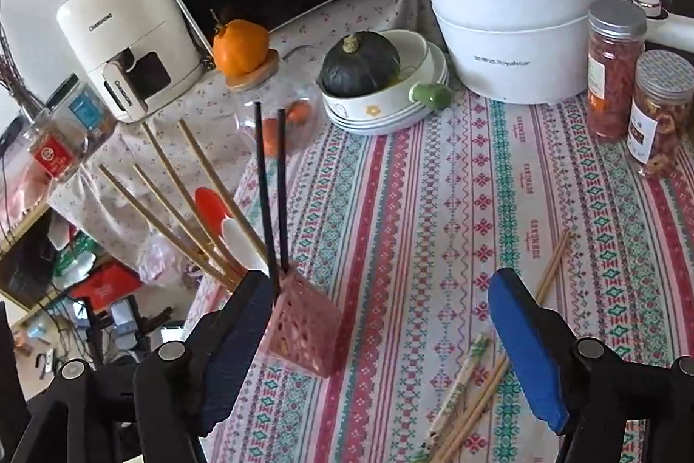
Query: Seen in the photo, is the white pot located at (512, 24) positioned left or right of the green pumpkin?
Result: right
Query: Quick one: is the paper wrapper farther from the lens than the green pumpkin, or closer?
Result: closer
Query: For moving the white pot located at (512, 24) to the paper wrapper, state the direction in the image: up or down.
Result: down
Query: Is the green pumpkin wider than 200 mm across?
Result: No.
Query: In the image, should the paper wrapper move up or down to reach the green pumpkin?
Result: up
